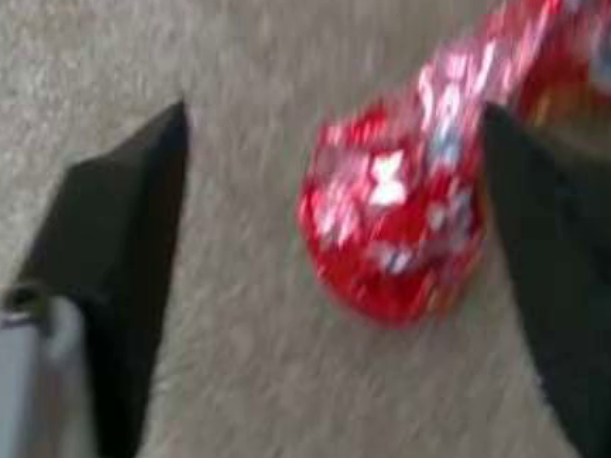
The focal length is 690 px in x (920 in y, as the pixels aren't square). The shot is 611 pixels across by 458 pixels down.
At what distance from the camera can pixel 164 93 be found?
0.241m

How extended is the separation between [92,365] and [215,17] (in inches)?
6.85

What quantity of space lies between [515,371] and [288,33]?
11.1 centimetres

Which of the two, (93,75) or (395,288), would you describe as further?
(93,75)

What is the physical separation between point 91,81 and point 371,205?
0.382 ft

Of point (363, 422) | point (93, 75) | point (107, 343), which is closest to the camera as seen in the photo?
point (107, 343)

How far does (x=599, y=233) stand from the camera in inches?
3.61

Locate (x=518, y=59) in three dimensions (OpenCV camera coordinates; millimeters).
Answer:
(59, -36, 190)

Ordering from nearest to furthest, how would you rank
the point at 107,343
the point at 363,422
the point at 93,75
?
the point at 107,343 < the point at 363,422 < the point at 93,75

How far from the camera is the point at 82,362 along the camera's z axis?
0.268ft

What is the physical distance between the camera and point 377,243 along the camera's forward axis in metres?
0.199

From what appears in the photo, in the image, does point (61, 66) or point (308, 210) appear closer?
point (308, 210)

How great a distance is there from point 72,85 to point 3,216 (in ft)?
0.143

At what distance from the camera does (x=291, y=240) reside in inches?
8.55

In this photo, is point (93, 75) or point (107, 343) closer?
point (107, 343)

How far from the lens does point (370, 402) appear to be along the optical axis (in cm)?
20.0

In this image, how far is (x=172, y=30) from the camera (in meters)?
0.247

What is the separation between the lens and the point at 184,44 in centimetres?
24.4

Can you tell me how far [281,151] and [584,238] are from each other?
0.463ft

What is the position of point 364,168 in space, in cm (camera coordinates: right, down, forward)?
(1.7, -1.4, 20.3)

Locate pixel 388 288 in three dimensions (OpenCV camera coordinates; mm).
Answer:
(24, 12, 200)

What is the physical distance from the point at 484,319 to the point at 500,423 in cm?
2.2

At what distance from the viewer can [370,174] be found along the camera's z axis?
0.202m
